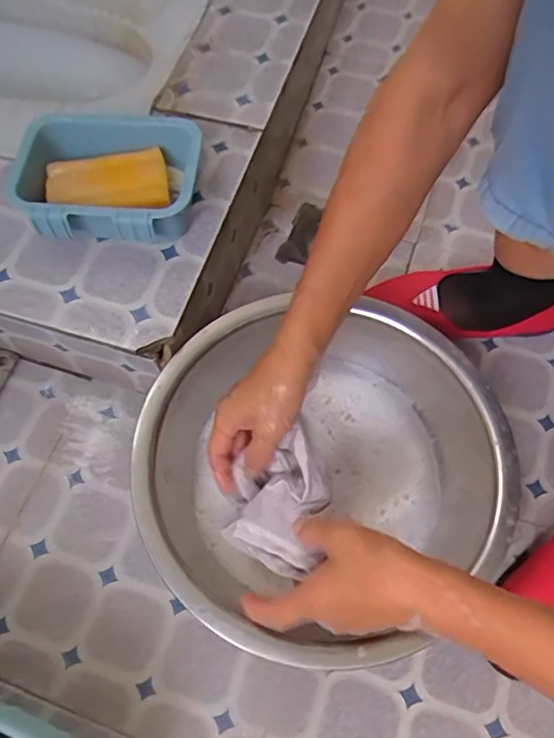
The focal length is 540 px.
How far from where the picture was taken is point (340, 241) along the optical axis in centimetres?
42.2

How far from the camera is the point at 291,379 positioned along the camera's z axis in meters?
0.437

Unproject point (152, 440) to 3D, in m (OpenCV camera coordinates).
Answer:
(-0.110, 0.064, 0.471)

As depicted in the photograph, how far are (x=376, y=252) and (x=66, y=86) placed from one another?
89.3 cm

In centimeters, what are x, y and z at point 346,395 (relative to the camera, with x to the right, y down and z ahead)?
(7.3, 2.9, 56.9)

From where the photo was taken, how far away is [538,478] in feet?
1.814

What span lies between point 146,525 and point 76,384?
227 millimetres

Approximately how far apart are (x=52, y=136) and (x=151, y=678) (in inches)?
20.76

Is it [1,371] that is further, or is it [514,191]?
[1,371]

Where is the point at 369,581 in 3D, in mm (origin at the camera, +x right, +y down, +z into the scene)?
(61, 140, 348)

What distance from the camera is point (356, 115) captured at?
740mm

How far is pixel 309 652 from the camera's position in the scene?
40.1cm

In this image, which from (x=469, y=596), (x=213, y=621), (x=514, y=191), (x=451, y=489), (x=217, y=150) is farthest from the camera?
(x=217, y=150)

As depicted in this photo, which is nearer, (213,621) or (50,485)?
(213,621)

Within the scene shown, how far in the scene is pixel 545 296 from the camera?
0.563 m

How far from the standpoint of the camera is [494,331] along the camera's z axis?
0.573 metres

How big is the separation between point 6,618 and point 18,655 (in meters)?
0.037

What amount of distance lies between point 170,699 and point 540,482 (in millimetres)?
414

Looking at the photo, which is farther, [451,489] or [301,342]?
[451,489]

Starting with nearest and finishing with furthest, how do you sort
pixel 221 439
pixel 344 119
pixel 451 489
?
pixel 221 439, pixel 451 489, pixel 344 119

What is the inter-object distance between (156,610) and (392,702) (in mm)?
228

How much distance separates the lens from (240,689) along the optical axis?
470mm

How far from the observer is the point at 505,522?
444mm
